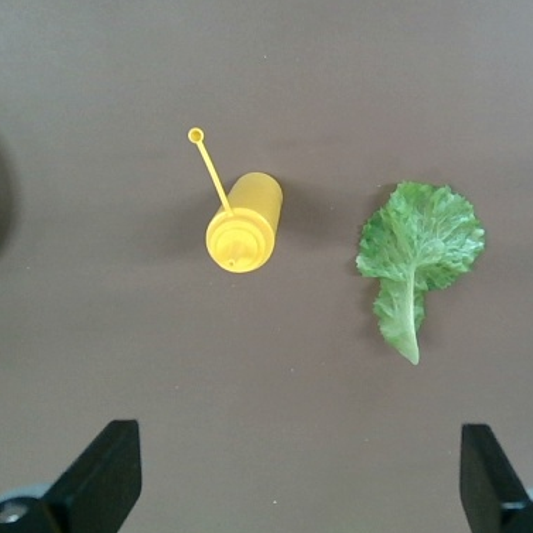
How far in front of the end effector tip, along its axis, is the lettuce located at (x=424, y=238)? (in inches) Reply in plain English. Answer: Only counting the approach direction, the lettuce located at (x=424, y=238) is forward of the fingertip plane by 13.9in.
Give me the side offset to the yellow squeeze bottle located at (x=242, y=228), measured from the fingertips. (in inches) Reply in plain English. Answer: The arm's lateral step to align the jaws with the yellow squeeze bottle located at (x=242, y=228) is 2.1in left.
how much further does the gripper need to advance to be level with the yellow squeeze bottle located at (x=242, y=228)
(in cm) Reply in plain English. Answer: The approach-axis offset between the TCP and the yellow squeeze bottle located at (x=242, y=228) is 20.9cm.
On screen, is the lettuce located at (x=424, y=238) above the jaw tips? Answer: Yes.
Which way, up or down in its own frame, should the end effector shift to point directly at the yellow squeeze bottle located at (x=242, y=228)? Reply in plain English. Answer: In the gripper frame, the vertical direction toward the yellow squeeze bottle located at (x=242, y=228) is up.
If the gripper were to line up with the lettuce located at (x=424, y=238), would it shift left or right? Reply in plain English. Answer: To line up with the lettuce located at (x=424, y=238), the gripper must shift right.
